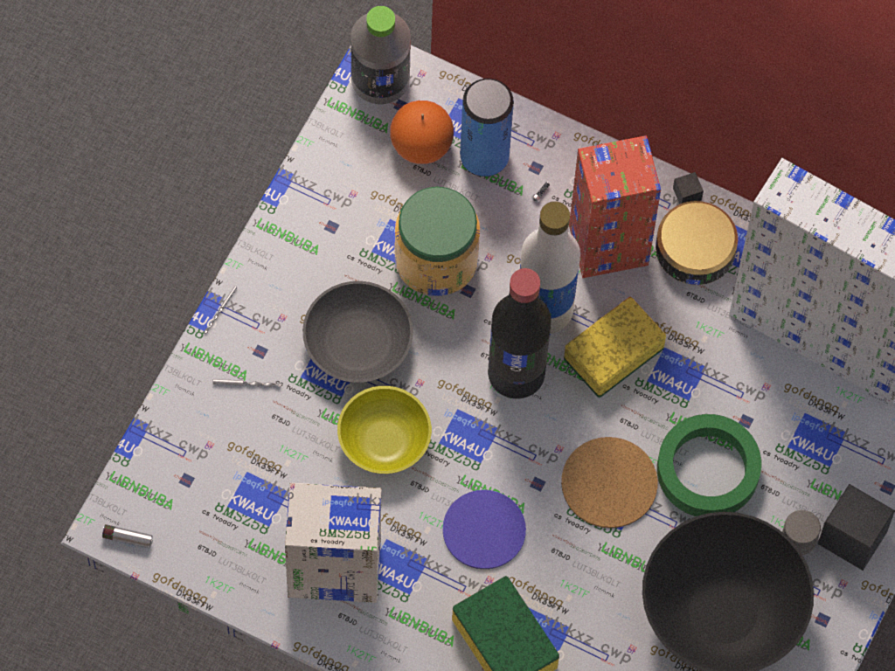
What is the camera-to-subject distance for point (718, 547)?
12.769 feet

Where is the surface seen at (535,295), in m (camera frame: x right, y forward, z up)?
(0.087, 3.777, 0.039)

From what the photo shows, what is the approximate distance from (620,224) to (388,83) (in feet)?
1.044

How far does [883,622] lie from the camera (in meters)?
4.773

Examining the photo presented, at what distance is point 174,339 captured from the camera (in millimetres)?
4905

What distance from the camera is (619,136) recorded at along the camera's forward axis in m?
4.549

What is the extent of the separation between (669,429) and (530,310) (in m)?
0.250

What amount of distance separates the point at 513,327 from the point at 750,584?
36.2cm

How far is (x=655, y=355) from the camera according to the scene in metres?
3.992

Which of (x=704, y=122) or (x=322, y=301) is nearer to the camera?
(x=322, y=301)

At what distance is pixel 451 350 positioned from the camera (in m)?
3.994

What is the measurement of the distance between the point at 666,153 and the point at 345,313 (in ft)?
2.193

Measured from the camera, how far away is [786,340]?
3989mm

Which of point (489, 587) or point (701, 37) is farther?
point (701, 37)

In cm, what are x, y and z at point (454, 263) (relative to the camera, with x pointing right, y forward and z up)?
(0.7, 394.7, 7.4)

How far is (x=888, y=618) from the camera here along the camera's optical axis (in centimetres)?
477.5
